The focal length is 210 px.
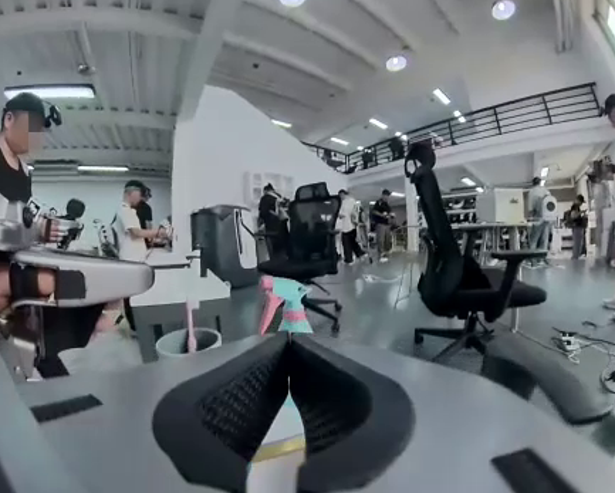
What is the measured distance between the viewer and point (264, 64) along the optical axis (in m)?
4.945

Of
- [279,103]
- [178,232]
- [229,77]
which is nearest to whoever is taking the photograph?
[178,232]

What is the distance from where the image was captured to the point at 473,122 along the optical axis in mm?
4328

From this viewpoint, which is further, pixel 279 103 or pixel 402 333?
pixel 279 103

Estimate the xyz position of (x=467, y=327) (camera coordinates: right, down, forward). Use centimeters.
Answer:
(90.5, 46.8, 104.8)

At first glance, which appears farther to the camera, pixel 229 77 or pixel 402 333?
pixel 229 77

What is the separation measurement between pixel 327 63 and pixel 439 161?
14.488 feet

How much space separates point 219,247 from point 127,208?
113.1cm

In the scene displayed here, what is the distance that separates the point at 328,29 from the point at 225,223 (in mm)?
5702

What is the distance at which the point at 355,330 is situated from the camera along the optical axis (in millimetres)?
1595

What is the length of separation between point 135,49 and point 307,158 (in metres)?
3.847

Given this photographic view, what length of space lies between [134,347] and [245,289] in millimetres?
1430

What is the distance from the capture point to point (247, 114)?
3.641 m

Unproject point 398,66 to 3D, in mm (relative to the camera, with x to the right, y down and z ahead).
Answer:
(2360, -4388, 4100)

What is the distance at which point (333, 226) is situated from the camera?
1813 mm

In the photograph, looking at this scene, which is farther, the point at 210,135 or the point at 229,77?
the point at 229,77

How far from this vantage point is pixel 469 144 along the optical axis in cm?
424.7

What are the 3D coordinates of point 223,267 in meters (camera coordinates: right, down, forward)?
(-1.029, 0.276, 2.538)

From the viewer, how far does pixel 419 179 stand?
3.219 feet

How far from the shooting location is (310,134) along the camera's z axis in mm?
8230

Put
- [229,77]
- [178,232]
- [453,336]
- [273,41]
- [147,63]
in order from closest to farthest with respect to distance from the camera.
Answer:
[453,336], [147,63], [178,232], [273,41], [229,77]

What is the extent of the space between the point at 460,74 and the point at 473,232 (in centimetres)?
594.0

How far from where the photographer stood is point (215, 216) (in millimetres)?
2445
